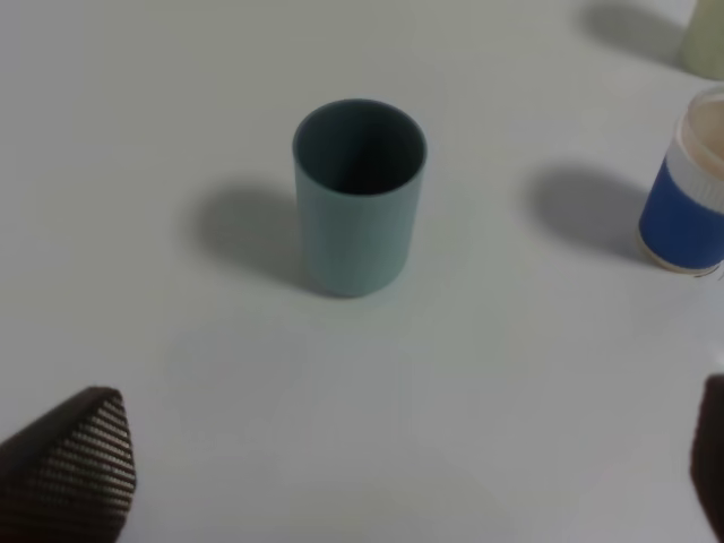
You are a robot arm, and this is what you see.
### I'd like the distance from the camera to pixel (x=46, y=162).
45cm.

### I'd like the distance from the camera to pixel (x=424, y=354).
37cm.

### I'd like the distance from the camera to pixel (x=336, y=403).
35cm.

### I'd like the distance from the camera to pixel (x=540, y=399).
36cm.

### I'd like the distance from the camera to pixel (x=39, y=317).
38cm.

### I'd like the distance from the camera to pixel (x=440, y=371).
36cm.

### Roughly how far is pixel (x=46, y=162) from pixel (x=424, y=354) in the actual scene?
28cm.

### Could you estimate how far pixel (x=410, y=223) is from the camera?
37cm.

